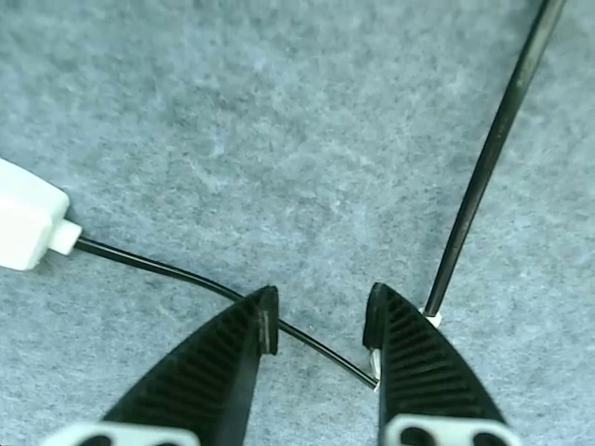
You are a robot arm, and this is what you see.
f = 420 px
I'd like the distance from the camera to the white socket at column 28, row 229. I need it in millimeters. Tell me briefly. 133 millimeters from the camera.
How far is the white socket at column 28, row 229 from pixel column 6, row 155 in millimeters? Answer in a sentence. My estimate is 26 millimeters.
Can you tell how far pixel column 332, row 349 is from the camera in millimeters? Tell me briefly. 185 millimeters or so.
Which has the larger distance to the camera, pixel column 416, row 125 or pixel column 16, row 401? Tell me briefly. pixel column 16, row 401
